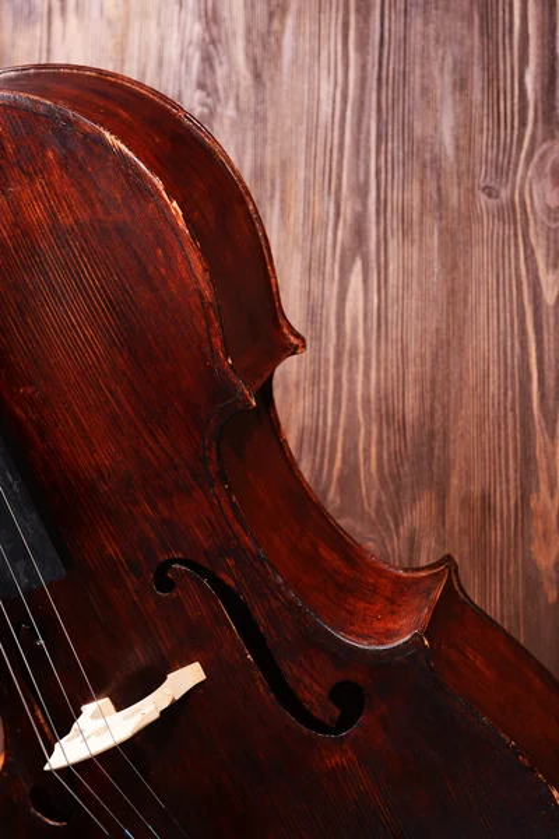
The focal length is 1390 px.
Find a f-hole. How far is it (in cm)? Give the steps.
Position in the image: (266, 657)
Opposite edges: (168, 560), (352, 727)
Span in the image = √((352 − 168)² + (727 − 560)²) = 248 px
Physical span ≈ 12.1 cm
Depth = focal length × physical span ÷ span in the image = 1390 × 12.1 ÷ 248 = 67.8 cm
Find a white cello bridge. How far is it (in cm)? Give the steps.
Position in the image: (119, 722)
Opposite edges: (45, 765), (203, 671)
Span in the image = √((203 − 45)² + (765 − 671)²) = 184 px
Physical span ≈ 8.8 cm
Depth = focal length × physical span ÷ span in the image = 1390 × 8.8 ÷ 184 = 66.5 cm
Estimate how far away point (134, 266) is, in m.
0.656
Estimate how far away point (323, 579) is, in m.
0.700
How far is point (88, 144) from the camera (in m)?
0.648
